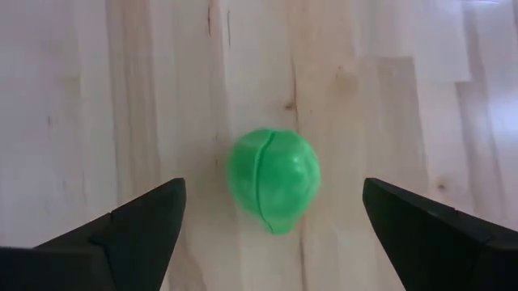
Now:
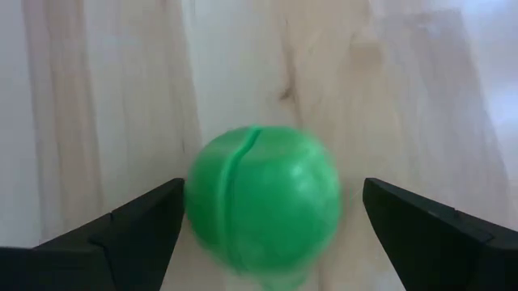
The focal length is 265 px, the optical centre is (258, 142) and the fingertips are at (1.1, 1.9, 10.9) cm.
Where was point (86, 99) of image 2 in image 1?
[150, 96]
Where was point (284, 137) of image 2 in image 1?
[290, 138]
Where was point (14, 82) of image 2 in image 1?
[97, 79]
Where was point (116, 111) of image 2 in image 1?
[171, 108]
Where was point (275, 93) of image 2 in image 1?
[282, 104]
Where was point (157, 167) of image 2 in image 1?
[199, 150]
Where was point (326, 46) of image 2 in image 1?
[320, 74]
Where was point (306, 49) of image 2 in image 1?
[305, 75]
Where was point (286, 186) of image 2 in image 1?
[290, 168]
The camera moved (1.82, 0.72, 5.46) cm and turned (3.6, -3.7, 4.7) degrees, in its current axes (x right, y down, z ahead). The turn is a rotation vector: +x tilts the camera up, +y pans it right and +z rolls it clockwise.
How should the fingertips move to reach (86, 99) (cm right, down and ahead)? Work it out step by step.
Same point in image 1: (150, 96)
Lens distortion: small
Corrected for the turn = (150, 96) rotated by (-3.6, 3.7, -4.7) degrees = (168, 122)
Shift in x = 168 − 86 = 82 px
Pixels from centre = 168 − 258 = -90 px
Depth = (focal length × move right − pixels from centre × move ahead) ÷ shift = (265 × 1.82 − (-90) × 5.46) ÷ 82 = (482.3 − (-491.4)) ÷ 82 = 973.7 ÷ 82 = 11.9 cm
Right of the camera = (x − centre x) × depth ÷ focal length = (86 − 258) × 11.9 ÷ 265 = -7.7 cm
Down from the camera = (y − centre y) × depth ÷ focal length = (99 − 142) × 11.9 ÷ 265 = -1.9 cm
From the fingertips = (right, down, depth) − fingertips = (-7.7, -1.9, 11.9) − (1.1, 1.9, 10.9) = (-8.8, -3.8, 1.0) cm
Is that point where the fingertips would close? no
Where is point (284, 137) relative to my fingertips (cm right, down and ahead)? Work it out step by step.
Same point in image 1: (290, 138)
Lens distortion: small
Corrected for the turn = (290, 138) rotated by (-3.6, 3.7, -4.7) degrees = (308, 151)
Shift in x = 308 − 284 = 24 px
Pixels from centre = 308 − 258 = 50 px
Depth = (focal length × move right − pixels from centre × move ahead) ÷ shift = (265 × 1.82 − 50 × 5.46) ÷ 24 = (482.3 − 273) ÷ 24 = 209.3 ÷ 24 = 8.7 cm
Right of the camera = (x − centre x) × depth ÷ focal length = (284 − 258) × 8.7 ÷ 265 = 0.9 cm
Down from the camera = (y − centre y) × depth ÷ focal length = (137 − 142) × 8.7 ÷ 265 = -0.2 cm
From the fingertips = (right, down, depth) − fingertips = (0.9, -0.2, 8.7) − (1.1, 1.9, 10.9) = (-0.2, -2.1, -2.2) cm
Is that point where the fingertips would close? no
